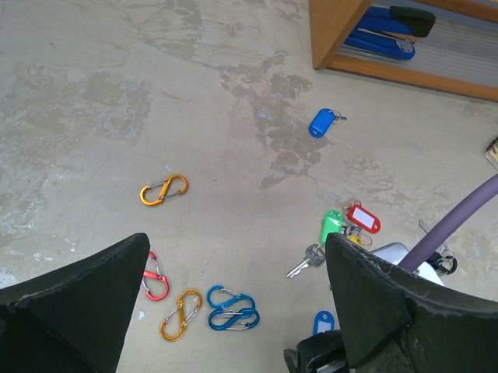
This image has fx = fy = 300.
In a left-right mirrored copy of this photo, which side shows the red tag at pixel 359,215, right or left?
left

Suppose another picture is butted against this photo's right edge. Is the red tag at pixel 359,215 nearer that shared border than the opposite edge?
yes

